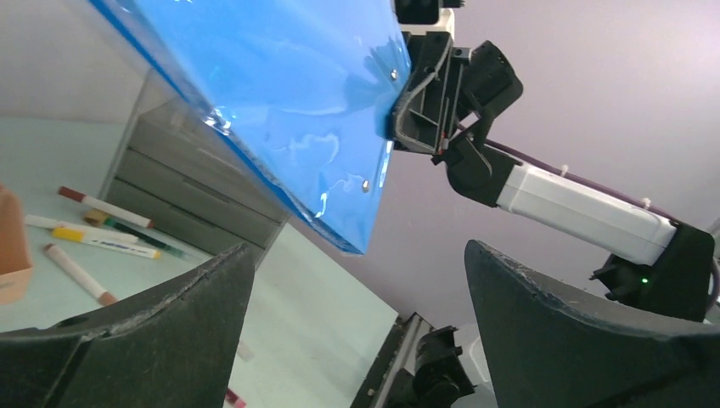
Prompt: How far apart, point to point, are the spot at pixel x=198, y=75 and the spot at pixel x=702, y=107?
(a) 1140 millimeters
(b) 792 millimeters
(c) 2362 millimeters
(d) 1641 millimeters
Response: b

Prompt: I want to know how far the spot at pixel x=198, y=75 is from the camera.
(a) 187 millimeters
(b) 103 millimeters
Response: b

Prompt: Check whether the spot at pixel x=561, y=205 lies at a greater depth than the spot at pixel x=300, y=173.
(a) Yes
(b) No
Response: a

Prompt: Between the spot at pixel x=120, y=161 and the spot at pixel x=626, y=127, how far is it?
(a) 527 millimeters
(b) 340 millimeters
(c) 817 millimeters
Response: c

